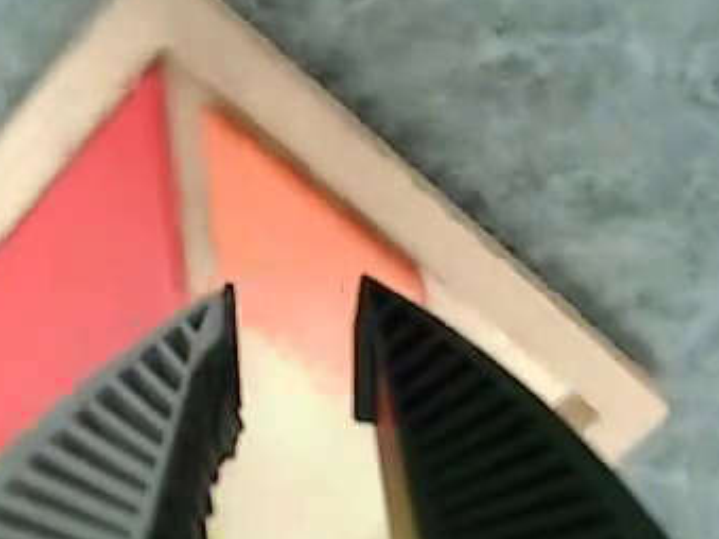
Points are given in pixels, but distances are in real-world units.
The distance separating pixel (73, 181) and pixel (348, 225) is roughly 1.8 inches.
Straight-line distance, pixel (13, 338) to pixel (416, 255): 2.7 inches.
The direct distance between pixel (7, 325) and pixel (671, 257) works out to 4.5 inches.
